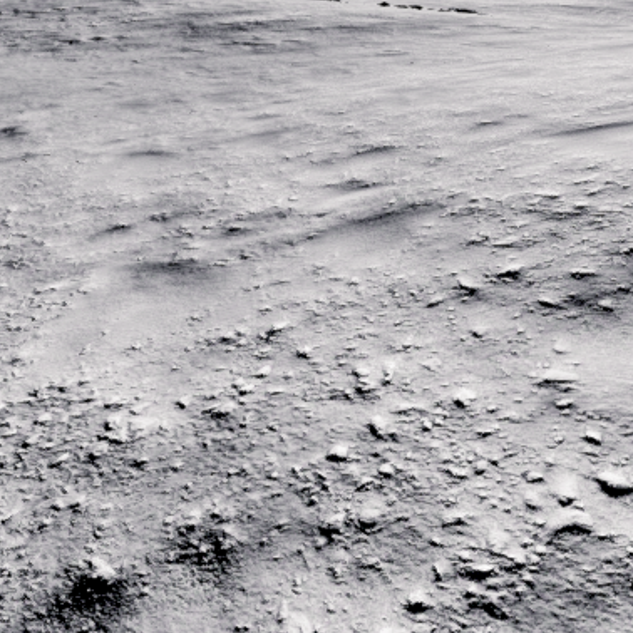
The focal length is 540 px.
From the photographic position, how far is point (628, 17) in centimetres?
4257

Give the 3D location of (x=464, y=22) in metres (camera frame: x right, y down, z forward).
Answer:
(5.04, -9.92, 17.43)

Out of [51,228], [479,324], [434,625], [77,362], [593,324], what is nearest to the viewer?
[434,625]

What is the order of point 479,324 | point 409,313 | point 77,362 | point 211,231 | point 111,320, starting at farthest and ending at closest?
point 211,231, point 111,320, point 77,362, point 409,313, point 479,324

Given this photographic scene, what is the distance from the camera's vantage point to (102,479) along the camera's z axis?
2.29 m

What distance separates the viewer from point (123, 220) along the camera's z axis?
5.62 meters

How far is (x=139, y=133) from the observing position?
918cm

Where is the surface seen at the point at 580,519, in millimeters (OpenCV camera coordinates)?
(778, 599, 1485)

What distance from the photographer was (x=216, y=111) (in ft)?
32.1

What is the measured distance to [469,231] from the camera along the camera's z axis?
3.40 meters

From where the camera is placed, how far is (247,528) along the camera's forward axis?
6.11 ft

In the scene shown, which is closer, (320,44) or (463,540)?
(463,540)

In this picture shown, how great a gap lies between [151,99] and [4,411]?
10073 mm

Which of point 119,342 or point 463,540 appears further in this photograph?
point 119,342

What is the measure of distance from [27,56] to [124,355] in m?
20.4

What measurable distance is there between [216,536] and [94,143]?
8.52 metres

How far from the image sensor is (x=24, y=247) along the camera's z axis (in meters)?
5.50

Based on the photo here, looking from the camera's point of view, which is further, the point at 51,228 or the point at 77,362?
the point at 51,228

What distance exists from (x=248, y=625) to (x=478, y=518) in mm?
731

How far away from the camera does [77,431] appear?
2628mm

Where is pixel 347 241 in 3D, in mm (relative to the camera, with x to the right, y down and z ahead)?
(245, -544, 3898)

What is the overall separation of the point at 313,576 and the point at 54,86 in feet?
51.3

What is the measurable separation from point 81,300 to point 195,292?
0.94m
